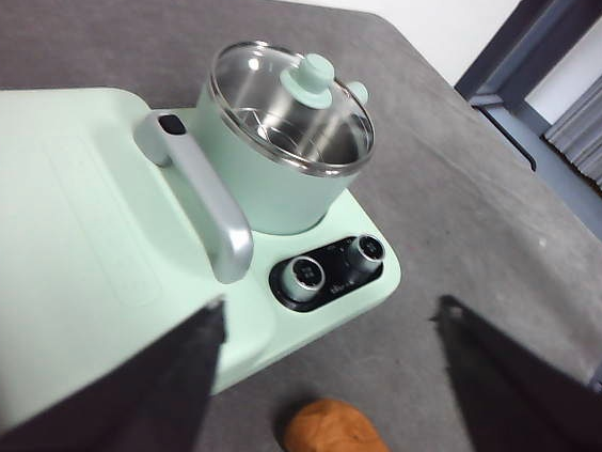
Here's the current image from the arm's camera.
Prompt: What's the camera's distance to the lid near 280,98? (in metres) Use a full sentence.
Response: The depth of the lid near 280,98 is 0.418 metres.

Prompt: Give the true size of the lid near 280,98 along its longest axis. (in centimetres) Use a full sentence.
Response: The estimate for the length of the lid near 280,98 is 15.5 centimetres.

